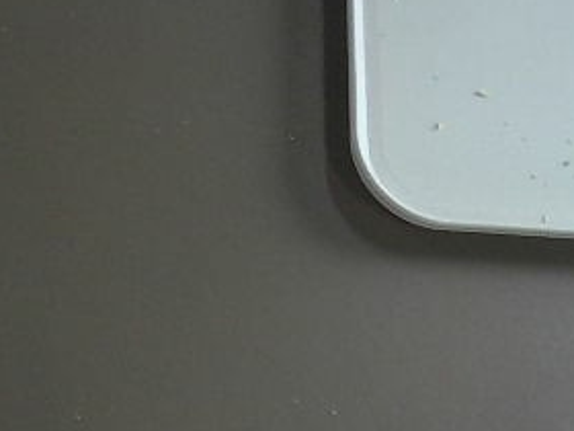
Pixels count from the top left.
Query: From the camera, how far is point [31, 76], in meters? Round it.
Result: 0.34 m
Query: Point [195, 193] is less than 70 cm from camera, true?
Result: yes
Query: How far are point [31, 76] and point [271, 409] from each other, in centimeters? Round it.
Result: 14 cm
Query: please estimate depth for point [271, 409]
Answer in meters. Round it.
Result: 0.32 m
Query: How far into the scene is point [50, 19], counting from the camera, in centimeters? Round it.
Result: 35 cm
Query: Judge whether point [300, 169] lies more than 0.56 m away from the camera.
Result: no
